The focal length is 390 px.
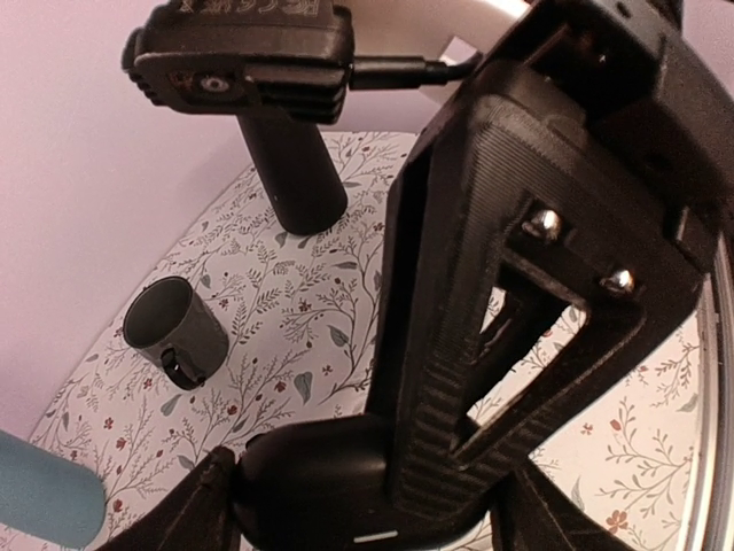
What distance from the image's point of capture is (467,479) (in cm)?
7.0

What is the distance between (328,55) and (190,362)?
0.355m

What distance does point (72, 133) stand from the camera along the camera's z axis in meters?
0.397

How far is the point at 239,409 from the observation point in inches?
14.03

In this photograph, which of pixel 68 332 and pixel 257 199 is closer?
pixel 68 332

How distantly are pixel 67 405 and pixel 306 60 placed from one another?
0.568 m

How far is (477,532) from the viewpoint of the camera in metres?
0.234

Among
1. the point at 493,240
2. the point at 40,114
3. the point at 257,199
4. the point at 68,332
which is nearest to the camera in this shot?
the point at 493,240

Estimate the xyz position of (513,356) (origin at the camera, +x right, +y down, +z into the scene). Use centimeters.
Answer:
(4.0, 2.3, 9.9)

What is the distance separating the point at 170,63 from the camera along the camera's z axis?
6.8 cm

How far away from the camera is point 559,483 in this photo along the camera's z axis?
0.239 metres

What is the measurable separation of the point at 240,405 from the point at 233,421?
1.8 cm

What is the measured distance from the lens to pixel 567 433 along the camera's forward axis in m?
0.265

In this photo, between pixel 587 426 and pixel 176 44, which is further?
pixel 587 426

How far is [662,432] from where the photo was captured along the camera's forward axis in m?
0.235

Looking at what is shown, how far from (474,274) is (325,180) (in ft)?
1.396

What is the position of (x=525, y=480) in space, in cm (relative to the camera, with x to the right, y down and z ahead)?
(3.6, 4.6, 7.2)

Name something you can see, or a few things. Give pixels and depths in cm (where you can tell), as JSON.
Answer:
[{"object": "black cup", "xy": [173, 327]}, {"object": "black oval charging case", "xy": [311, 482], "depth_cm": 7.4}]
